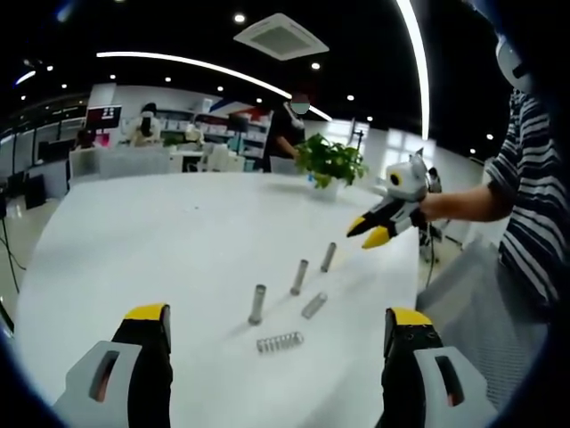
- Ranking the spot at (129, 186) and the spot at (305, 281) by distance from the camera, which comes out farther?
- The spot at (129, 186).
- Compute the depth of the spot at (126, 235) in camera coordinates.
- ~29.6 cm.
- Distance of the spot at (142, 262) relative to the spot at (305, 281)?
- ~28.0 cm.
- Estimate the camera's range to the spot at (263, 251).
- ~37.6 cm.
